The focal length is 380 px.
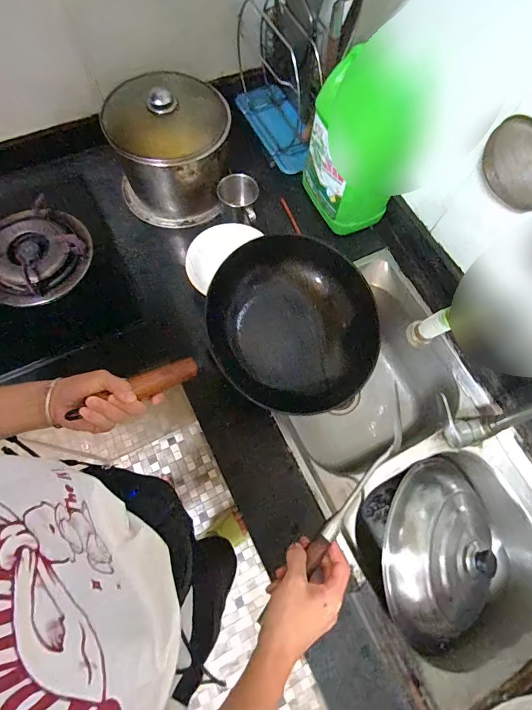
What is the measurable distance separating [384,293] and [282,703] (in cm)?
125.4

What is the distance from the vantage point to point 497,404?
71.0 centimetres

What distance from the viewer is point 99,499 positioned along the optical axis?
0.428m

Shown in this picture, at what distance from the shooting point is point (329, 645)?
58.1 centimetres

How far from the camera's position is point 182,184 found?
2.395ft

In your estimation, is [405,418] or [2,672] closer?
[2,672]

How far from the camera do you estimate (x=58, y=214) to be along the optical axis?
2.561 ft

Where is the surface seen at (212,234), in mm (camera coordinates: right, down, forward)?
(-108, -242, 766)

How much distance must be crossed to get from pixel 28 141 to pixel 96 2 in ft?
0.946

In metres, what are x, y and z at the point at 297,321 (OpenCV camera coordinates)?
(0.054, -0.057, 0.648)

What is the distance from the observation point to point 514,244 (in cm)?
66.3

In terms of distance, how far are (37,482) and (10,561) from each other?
9.6 centimetres

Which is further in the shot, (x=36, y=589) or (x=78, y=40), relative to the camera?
(x=78, y=40)

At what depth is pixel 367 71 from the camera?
0.647 meters

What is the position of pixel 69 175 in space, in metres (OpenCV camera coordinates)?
(-0.420, -0.385, 0.817)

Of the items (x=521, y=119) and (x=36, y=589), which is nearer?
(x=36, y=589)

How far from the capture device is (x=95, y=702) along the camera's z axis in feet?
0.759

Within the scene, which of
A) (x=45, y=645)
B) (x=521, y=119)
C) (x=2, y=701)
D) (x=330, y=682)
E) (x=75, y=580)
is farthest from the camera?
(x=330, y=682)

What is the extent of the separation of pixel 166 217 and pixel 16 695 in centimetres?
77.4

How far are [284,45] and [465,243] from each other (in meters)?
0.594

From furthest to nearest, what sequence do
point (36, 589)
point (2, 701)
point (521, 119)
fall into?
point (521, 119) → point (36, 589) → point (2, 701)

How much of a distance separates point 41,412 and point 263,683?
362 millimetres

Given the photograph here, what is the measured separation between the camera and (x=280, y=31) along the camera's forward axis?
0.811 m
